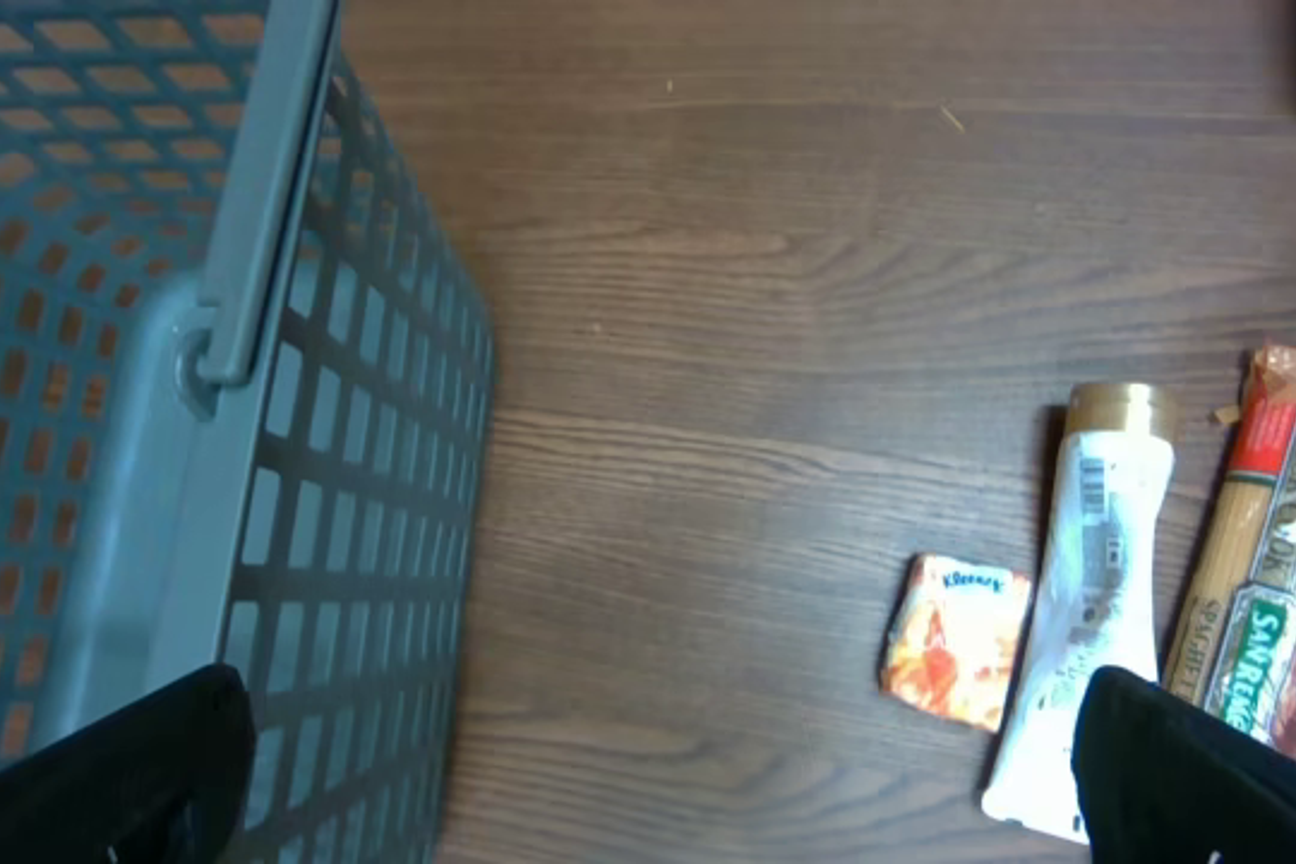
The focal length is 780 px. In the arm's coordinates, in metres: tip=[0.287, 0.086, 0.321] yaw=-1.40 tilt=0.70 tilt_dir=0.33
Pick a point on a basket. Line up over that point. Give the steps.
Basket: pixel (111, 121)
Spot straight below the gripper: (732, 644)
Offset right in the image ≈ -0.271 m
Offset up in the image ≈ 0.228 m
Image right, in the arm's axes = (cos(yaw), sin(yaw)) = (cos(-1.40), sin(-1.40)) = (0.170, -0.985)
Image up, in the arm's axes = (-sin(yaw), cos(yaw)) = (0.985, 0.170)
Move = offset right × image right + offset up × image up = -0.271 × (0.170, -0.985) + 0.228 × (0.985, 0.170) = (0.179, 0.306) m
New position = tip + move = (0.287, 0.086) + (0.179, 0.306) = (0.466, 0.392) m
Length of the move = √(0.179² + 0.306²) = 0.355 m
Lined up to begin with (within 0.02 m)? 0.355 ≥ 0.02, so no
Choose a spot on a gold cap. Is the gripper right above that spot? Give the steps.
Gold cap: pixel (1114, 406)
Spot straight below the gripper: (732, 644)
Offset right in the image ≈ 0.183 m
Offset up in the image ≈ 0.112 m
Image right, in the arm's axes = (cos(yaw), sin(yaw)) = (cos(-1.40), sin(-1.40)) = (0.170, -0.985)
Image up, in the arm's axes = (-sin(yaw), cos(yaw)) = (0.985, 0.170)
Move = offset right × image right + offset up × image up = 0.183 × (0.170, -0.985) + 0.112 × (0.985, 0.170) = (0.141, -0.161) m
New position = tip + move = (0.287, 0.086) + (0.141, -0.161) = (0.428, -0.075) m
Length of the move = √(0.141² + (-0.161)²) = 0.214 m
Lined up (within 0.02 m)? 0.214 ≥ 0.02, so no
